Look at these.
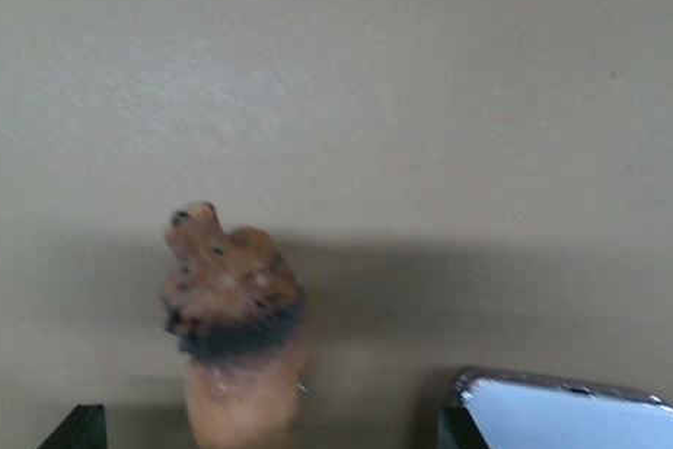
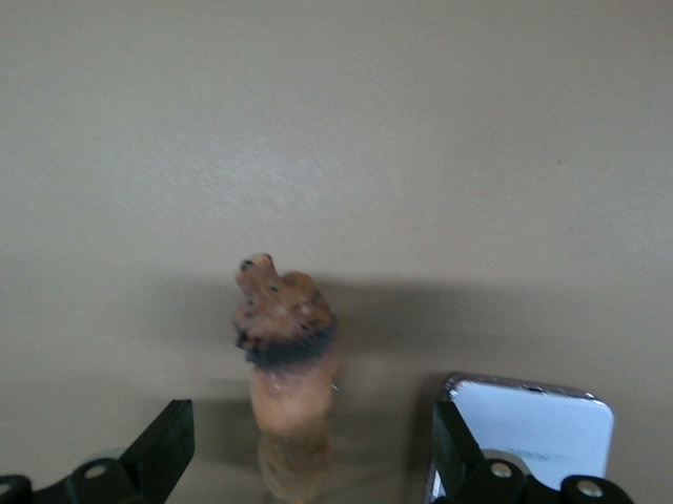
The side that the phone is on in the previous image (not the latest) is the right.
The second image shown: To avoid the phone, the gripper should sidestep left.
